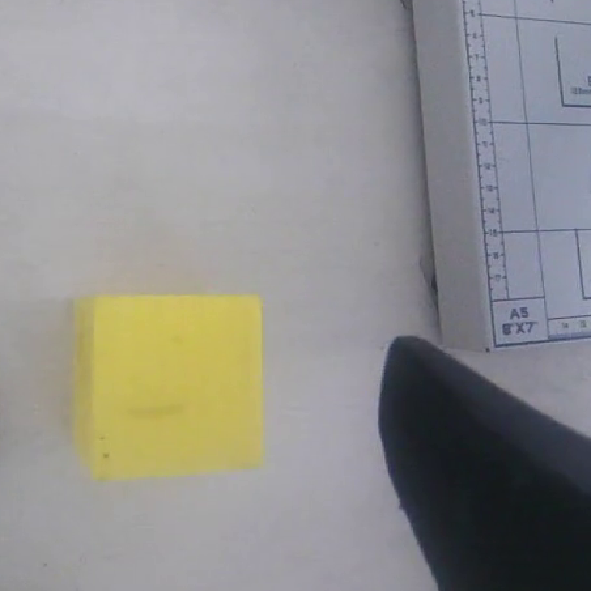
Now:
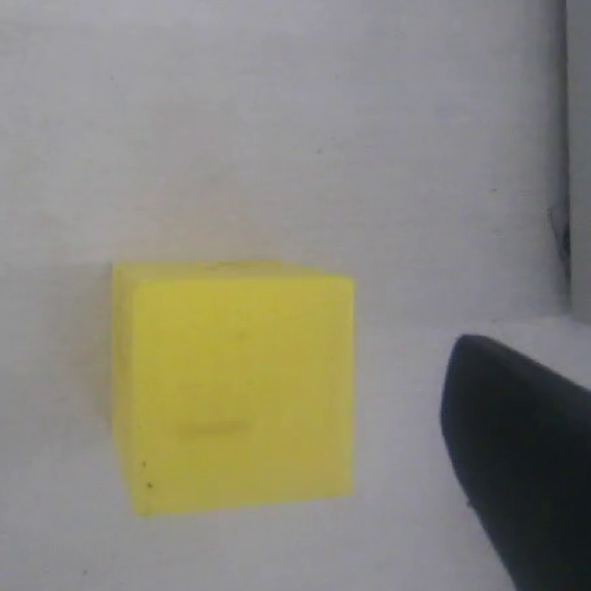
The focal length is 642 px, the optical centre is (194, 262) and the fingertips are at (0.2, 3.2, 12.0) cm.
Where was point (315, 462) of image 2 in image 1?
[234, 438]
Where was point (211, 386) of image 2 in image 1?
[153, 378]
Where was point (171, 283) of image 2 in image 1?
[122, 299]
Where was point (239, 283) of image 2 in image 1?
[173, 299]
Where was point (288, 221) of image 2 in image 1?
[214, 267]
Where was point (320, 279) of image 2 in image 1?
[235, 297]
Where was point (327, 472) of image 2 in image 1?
[243, 446]
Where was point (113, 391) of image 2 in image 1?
[73, 402]
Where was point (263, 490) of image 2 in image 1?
[194, 460]
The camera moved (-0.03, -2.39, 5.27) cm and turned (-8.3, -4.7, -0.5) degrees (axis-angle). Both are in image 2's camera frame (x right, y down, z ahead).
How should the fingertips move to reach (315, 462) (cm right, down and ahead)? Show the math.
In image 1: (234, 438)
Lens distortion: small
With the camera's turn undone = (234, 438) rotated by (8.3, 4.7, 0.5) degrees = (284, 343)
Shift in y = 343 - 462 = -119 px
Pixels from centre = 343 - 262 = 81 px
Depth = (focal length * move down - pixels from centre * move ahead) / shift = (642 * (-2.39) - 81 * 5.27) / (-119) = (-1534.38 - 426.87) / (-119) = -1961.25 / (-119) = 16.5 cm
Right of the camera = (x - centre x) * depth / focal length = (315 - 194) * 16.5 / 642 = 3.1 cm
Down from the camera = (y - centre y) * depth / focal length = (462 - 262) * 16.5 / 642 = 5.1 cm
From the fingertips = (right, down, depth) - fingertips = (3.1, 5.1, 16.5) - (0.2, 3.2, 12.0) = (2.9, 1.9, 4.5) cm
If I closed now, would that point be between the fingertips? no
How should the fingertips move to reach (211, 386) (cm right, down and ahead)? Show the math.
In image 1: (153, 378)
Lens distortion: small
With the camera's turn undone = (153, 378) rotated by (8.3, 4.7, 0.5) degrees = (205, 283)
Shift in y = 283 - 386 = -103 px
Pixels from centre = 283 - 262 = 21 px
Depth = (focal length * move down - pixels from centre * move ahead) / shift = (642 * (-2.39) - 21 * 5.27) / (-103) = (-1534.38 - 110.67) / (-103) = -1645.05 / (-103) = 16.0 cm
Right of the camera = (x - centre x) * depth / focal length = (211 - 194) * 16.0 / 642 = 0.4 cm
Down from the camera = (y - centre y) * depth / focal length = (386 - 262) * 16.0 / 642 = 3.1 cm
From the fingertips = (right, down, depth) - fingertips = (0.4, 3.1, 16.0) - (0.2, 3.2, 12.0) = (0.2, -0.1, 4.0) cm
If I closed now, would that point be between the fingertips? no
